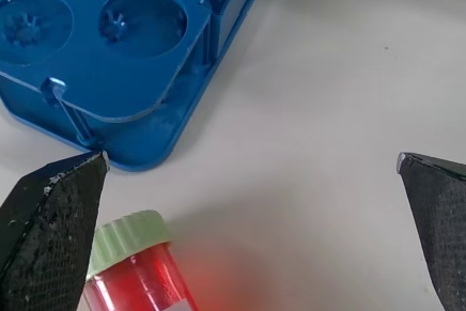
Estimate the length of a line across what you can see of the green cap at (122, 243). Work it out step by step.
Physical size ≈ 1.2 cm
Edge pixels: (113, 222), (128, 256)
Size in pixels = √((128 − 113)² + (256 − 222)²) = 37 px
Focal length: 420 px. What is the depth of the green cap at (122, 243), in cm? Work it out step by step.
Depth = focal length × physical size ÷ size in pixels = 420 × 1.2 ÷ 37 = 13.6 cm
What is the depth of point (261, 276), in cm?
14.9
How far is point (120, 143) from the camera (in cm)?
15.8
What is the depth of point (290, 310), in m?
0.14
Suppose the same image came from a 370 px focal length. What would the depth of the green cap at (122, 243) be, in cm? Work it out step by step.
Depth = focal length × physical size ÷ size in pixels = 370 × 1.2 ÷ 37 = 12.0 cm
